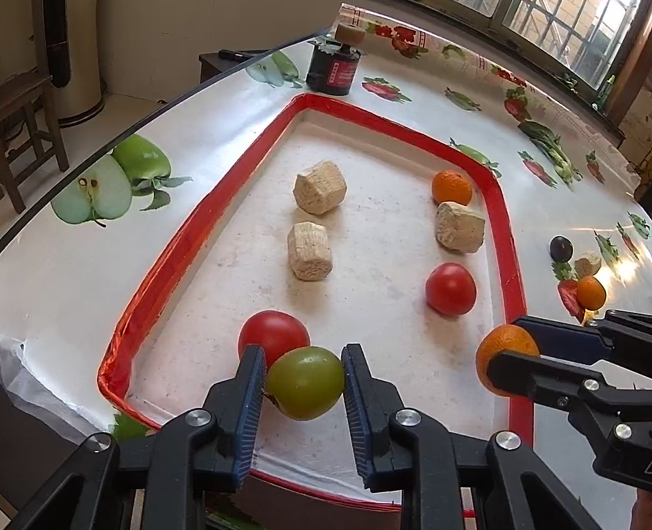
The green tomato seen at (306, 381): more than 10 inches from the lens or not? No
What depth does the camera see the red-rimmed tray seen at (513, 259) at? 8.9 inches
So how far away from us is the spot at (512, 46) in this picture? 39.1 inches
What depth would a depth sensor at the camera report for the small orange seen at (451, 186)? 10.3 inches
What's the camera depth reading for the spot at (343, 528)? 4.4 inches
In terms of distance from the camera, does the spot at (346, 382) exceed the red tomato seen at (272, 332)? No
